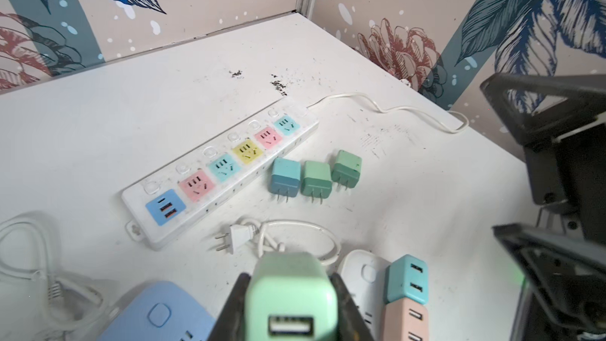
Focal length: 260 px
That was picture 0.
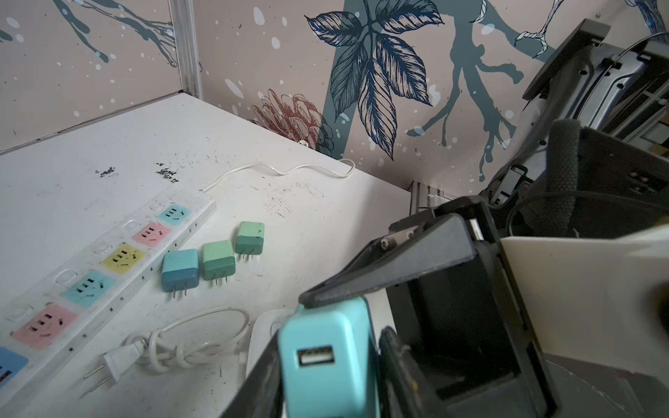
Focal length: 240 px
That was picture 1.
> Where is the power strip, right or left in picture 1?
left
